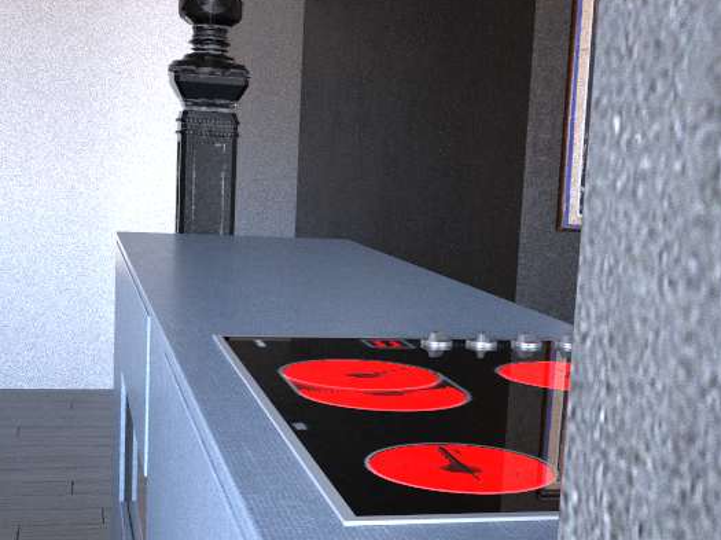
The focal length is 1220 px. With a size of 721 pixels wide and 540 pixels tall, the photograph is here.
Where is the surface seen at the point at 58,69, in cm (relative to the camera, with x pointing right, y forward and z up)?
(-124, 511, 82)

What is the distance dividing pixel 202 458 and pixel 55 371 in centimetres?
435

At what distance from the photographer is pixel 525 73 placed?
5.65 meters

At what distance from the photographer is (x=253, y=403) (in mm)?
1134

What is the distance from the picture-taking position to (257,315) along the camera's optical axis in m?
1.72

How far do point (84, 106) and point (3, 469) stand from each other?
1.79m

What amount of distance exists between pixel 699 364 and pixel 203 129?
10.5ft

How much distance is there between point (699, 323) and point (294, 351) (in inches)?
48.3

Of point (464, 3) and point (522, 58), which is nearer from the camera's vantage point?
point (522, 58)

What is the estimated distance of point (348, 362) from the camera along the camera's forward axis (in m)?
1.36

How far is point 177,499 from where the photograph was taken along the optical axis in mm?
1277

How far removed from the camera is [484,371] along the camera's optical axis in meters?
1.34

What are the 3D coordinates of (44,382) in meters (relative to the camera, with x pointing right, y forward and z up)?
(-1.35, 5.23, -0.48)

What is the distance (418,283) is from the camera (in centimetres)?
226

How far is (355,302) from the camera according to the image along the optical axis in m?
1.92

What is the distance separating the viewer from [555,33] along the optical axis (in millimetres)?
5580

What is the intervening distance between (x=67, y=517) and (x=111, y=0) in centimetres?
246

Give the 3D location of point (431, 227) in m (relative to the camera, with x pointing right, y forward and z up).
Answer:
(0.41, 7.04, 0.24)

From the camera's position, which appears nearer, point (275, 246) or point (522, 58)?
point (275, 246)

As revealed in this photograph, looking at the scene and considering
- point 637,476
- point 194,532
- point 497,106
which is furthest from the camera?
point 497,106

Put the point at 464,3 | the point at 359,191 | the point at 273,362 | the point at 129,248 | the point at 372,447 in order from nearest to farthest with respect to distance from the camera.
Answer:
1. the point at 372,447
2. the point at 273,362
3. the point at 129,248
4. the point at 464,3
5. the point at 359,191

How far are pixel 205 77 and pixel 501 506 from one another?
8.60 ft

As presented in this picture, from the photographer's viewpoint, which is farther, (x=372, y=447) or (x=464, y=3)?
(x=464, y=3)
